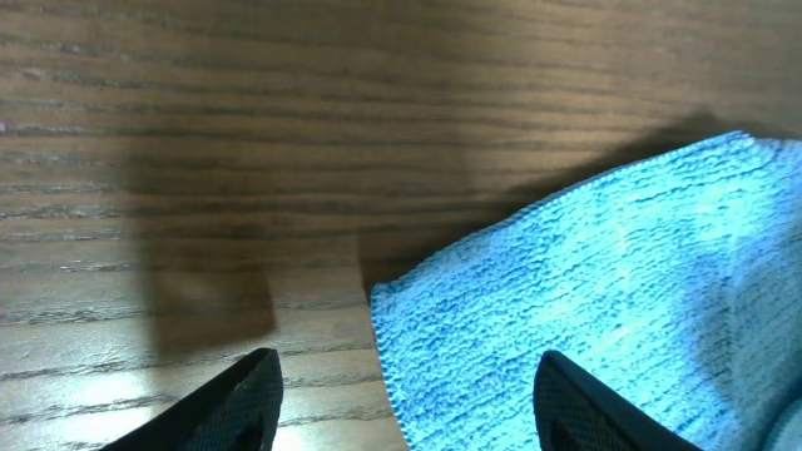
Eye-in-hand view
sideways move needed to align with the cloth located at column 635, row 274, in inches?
Right 3.4 in.
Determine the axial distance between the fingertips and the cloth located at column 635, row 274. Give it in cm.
Around 5.5 cm.
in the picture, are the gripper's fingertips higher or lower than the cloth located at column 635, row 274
Lower.
